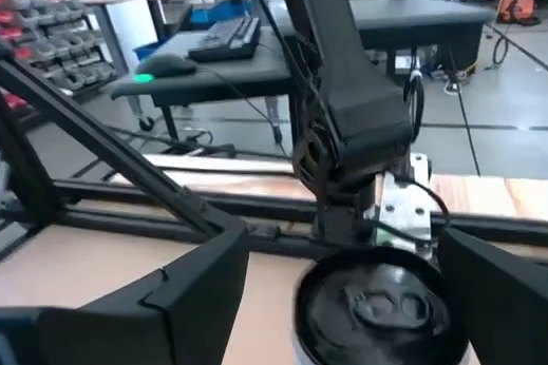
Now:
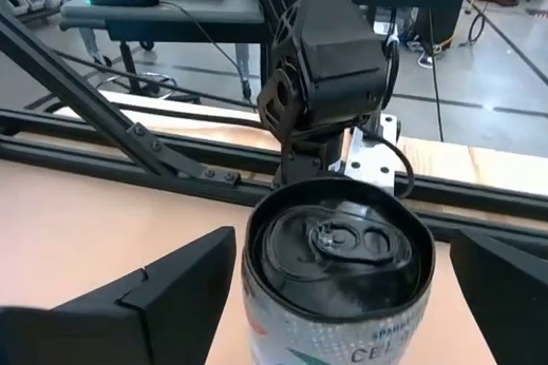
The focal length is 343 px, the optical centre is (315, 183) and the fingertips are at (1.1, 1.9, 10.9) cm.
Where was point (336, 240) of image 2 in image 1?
[375, 308]
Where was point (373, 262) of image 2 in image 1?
[411, 328]
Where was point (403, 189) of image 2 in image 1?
[440, 229]
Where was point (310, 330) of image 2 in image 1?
out of view
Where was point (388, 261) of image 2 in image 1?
[425, 326]
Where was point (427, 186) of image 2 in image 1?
[464, 224]
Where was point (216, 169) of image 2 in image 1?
[257, 223]
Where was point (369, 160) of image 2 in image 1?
[402, 202]
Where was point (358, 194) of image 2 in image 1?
[394, 258]
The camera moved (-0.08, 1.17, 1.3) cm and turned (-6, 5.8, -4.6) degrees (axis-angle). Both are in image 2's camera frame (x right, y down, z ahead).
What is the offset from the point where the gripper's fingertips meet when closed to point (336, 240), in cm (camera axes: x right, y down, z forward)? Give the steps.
Match in image 1: (375, 308)
Lens distortion: small
With the camera's turn undone = (375, 308) rotated by (6, -5.8, 4.6) degrees = (330, 270)
Shift in y = 270 - 240 = 30 px
Pixels from centre = 270 - 183 = 87 px
Depth = (focal length * move down - pixels from centre * move ahead) / shift = (343 * 1.17 - 87 * 1.3) / 30 = (401.31 - 113.1) / 30 = 288.21 / 30 = 9.6 cm
Right of the camera = (x - centre x) * depth / focal length = (336 - 315) * 9.6 / 343 = 0.6 cm
Down from the camera = (y - centre y) * depth / focal length = (240 - 183) * 9.6 / 343 = 1.6 cm
From the fingertips = (right, down, depth) - fingertips = (0.6, 1.6, 9.6) - (1.1, 1.9, 10.9) = (-0.5, -0.3, -1.3) cm
If I closed now, would that point be between the fingertips? yes
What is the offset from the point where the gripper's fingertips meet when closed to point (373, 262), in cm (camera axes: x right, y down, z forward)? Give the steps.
Match in image 1: (411, 328)
Lens distortion: small
With the camera's turn undone = (411, 328) rotated by (6, -5.8, 4.6) degrees = (362, 290)
Shift in y = 290 - 262 = 28 px
Pixels from centre = 290 - 183 = 107 px
Depth = (focal length * move down - pixels from centre * move ahead) / shift = (343 * 1.17 - 107 * 1.3) / 28 = (401.31 - 139.1) / 28 = 262.21 / 28 = 9.4 cm
Right of the camera = (x - centre x) * depth / focal length = (373 - 315) * 9.4 / 343 = 1.6 cm
Down from the camera = (y - centre y) * depth / focal length = (262 - 183) * 9.4 / 343 = 2.2 cm
From the fingertips = (right, down, depth) - fingertips = (1.6, 2.2, 9.4) - (1.1, 1.9, 10.9) = (0.5, 0.3, -1.5) cm
If I closed now, would that point be between the fingertips? yes
